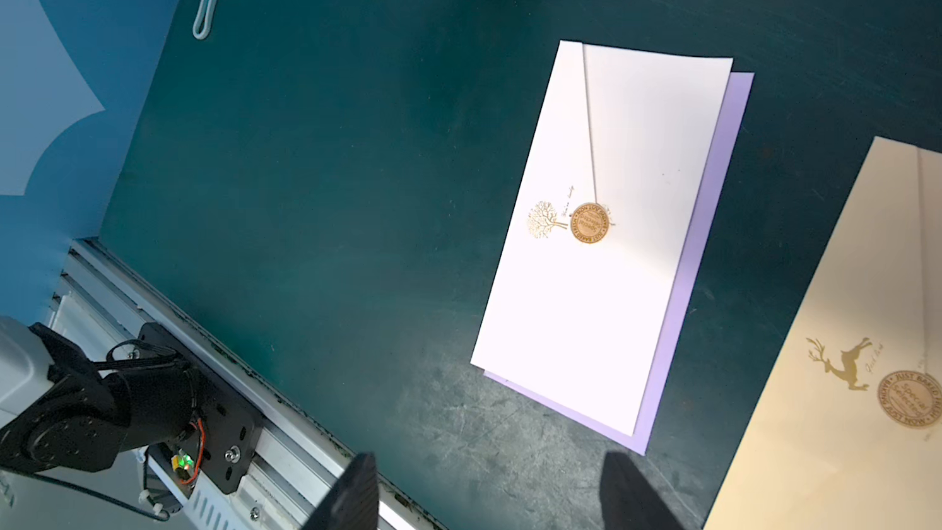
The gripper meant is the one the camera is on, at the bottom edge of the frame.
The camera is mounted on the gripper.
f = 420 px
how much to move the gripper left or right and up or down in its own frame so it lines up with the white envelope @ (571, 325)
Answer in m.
Right 0.057 meters, down 0.084 meters
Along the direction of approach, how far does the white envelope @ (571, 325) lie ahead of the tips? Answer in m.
0.165 meters
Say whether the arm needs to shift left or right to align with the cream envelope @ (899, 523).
Right
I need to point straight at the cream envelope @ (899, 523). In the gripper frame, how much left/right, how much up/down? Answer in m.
Right 0.200 meters, down 0.118 meters
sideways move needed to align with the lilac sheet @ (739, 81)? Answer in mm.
Right 156 millimeters
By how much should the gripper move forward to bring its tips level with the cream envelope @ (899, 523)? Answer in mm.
65 millimeters
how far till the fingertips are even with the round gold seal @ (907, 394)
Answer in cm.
9.5 centimeters
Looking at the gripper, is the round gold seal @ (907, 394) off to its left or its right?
Right
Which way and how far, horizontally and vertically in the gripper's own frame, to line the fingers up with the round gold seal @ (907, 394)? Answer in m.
Right 0.209 meters, down 0.070 meters
